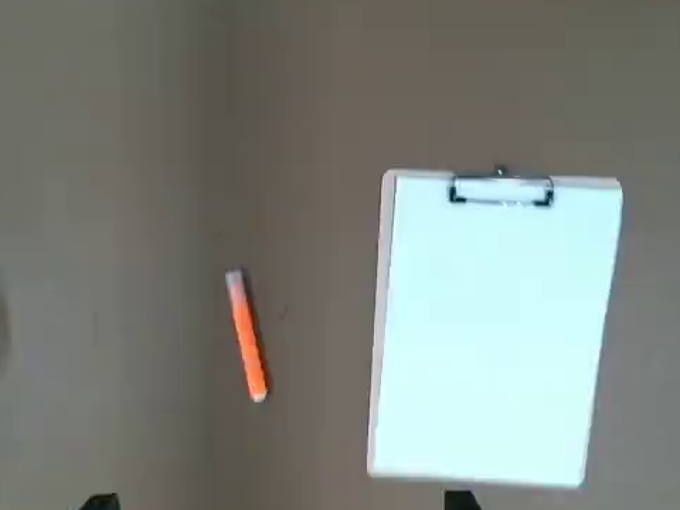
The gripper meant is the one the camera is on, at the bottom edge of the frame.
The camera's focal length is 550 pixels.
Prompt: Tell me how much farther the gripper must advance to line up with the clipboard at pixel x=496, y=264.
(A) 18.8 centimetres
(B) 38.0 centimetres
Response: (B)

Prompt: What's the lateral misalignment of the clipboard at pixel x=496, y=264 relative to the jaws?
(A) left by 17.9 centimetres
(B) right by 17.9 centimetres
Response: (B)

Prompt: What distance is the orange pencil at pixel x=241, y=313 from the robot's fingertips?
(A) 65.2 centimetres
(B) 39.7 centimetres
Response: (B)

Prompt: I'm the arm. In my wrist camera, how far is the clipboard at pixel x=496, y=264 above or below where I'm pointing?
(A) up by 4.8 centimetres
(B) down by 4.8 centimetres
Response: (A)

